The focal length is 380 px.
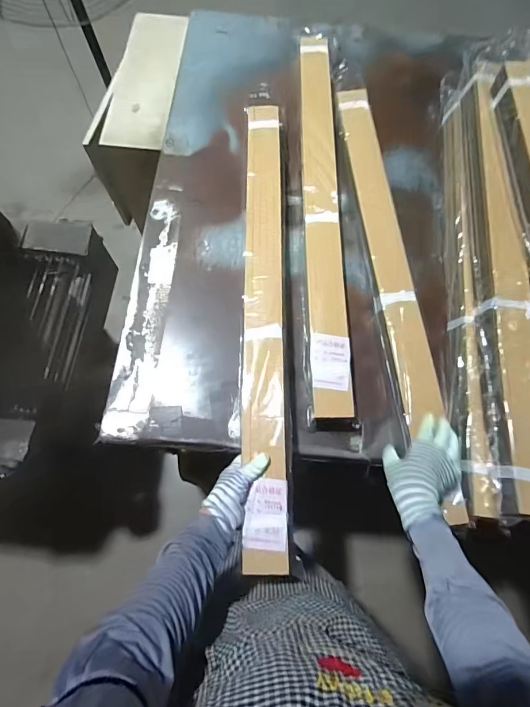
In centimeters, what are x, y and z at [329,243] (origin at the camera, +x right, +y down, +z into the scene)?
(13.2, -22.7, 77.4)

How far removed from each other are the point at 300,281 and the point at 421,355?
0.965ft

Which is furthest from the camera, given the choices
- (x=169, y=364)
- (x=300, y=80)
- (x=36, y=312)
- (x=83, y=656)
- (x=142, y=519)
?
(x=142, y=519)

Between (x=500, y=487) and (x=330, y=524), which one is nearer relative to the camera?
(x=500, y=487)

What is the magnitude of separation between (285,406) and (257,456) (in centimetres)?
9.8

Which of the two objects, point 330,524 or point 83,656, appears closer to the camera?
point 83,656

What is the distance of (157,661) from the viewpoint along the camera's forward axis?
0.38 metres

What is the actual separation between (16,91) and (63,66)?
25.6cm

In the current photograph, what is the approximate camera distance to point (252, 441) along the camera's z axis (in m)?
0.64

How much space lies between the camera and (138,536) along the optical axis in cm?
134.4

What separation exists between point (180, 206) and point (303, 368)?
1.541 feet

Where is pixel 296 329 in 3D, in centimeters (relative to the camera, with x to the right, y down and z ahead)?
(6.7, -5.0, 78.9)

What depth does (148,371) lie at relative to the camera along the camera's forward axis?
0.76 m

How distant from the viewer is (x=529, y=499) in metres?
1.15

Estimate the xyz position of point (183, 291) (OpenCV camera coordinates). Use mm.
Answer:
(-177, -134, 814)

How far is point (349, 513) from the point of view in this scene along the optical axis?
1349 millimetres

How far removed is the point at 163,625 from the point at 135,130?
1055mm

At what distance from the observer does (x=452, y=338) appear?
777 millimetres

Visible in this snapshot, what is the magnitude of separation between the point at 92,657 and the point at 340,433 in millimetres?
512

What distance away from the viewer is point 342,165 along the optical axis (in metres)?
0.87

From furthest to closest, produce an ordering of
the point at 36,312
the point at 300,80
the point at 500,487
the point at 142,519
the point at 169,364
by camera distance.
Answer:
the point at 142,519 > the point at 300,80 > the point at 36,312 > the point at 169,364 > the point at 500,487

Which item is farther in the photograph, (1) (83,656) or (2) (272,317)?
(2) (272,317)

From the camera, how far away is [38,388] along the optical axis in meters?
0.86
